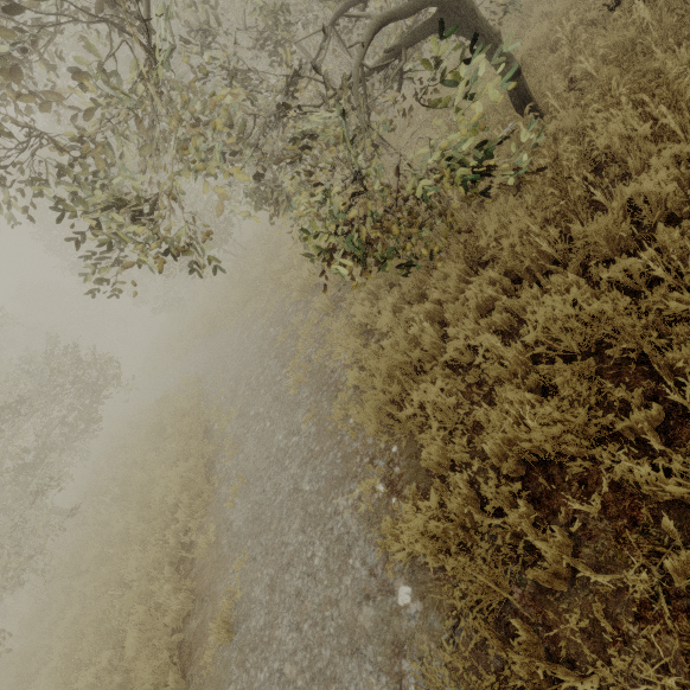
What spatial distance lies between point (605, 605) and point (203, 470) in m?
7.57

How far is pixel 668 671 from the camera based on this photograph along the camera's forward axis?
2001 mm

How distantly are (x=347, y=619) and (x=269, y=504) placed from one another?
2.35 m

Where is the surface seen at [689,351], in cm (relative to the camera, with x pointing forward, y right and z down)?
(245, 217, 4)

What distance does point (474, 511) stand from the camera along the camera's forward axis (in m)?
2.93

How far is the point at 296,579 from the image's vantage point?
14.2ft

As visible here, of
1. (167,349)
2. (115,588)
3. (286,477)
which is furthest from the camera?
(167,349)

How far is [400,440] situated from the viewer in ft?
14.3

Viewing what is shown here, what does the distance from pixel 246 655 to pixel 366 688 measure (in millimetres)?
1888

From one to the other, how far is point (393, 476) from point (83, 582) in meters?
8.96

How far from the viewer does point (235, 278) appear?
16.8 meters

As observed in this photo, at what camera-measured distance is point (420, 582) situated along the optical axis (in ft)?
10.6

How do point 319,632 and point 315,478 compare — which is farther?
point 315,478

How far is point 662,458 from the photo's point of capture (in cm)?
245

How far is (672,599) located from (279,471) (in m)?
4.77

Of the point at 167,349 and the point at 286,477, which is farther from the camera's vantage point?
the point at 167,349

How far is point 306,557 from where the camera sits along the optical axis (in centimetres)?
440

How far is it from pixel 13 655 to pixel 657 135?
676 inches

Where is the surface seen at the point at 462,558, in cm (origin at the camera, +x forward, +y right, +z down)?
(249, 76, 139)

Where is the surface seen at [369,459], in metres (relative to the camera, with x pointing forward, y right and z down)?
(4.55, 0.28, 1.37)

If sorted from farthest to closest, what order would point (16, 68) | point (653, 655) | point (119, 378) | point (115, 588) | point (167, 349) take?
point (167, 349), point (119, 378), point (115, 588), point (16, 68), point (653, 655)

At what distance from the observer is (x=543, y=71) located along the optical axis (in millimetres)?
6034
